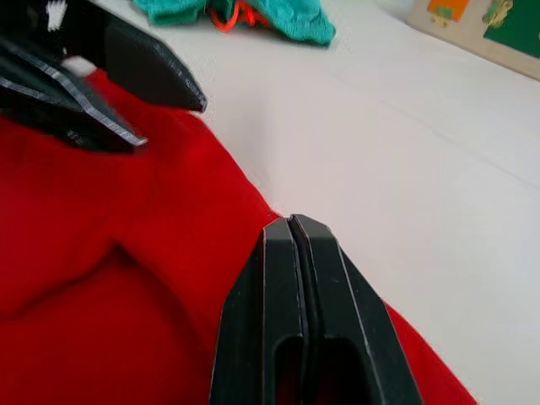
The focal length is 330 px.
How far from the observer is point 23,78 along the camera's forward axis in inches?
4.26

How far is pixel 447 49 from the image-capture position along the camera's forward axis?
432 millimetres

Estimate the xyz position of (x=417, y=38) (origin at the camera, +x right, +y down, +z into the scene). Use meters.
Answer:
(0.200, -0.221, 0.449)

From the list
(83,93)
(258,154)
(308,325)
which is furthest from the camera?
(258,154)

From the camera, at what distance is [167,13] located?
0.305 metres

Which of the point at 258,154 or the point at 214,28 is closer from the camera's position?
the point at 258,154

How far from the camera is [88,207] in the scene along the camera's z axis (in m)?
0.127

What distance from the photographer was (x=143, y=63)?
0.142m

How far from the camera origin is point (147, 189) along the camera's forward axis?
0.138m

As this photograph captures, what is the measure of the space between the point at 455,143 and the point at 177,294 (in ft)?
0.753

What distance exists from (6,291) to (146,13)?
0.298m

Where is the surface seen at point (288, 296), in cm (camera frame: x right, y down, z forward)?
(0.3, 1.8, 6.1)

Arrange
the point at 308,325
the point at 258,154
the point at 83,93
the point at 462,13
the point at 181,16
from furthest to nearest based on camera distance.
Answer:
the point at 462,13 → the point at 181,16 → the point at 258,154 → the point at 83,93 → the point at 308,325

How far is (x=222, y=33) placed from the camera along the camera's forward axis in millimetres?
348

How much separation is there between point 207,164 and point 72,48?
0.258 feet

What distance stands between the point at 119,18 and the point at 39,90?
0.055 meters

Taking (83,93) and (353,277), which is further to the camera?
(83,93)

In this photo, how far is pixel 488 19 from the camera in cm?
40.8

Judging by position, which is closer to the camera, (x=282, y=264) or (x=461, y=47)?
(x=282, y=264)

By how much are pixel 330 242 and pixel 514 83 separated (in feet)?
1.368

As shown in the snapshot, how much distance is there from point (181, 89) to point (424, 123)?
0.202 m

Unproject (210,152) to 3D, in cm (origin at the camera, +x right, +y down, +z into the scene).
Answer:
(-3.1, -2.4, 16.7)

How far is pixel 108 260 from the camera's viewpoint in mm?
123
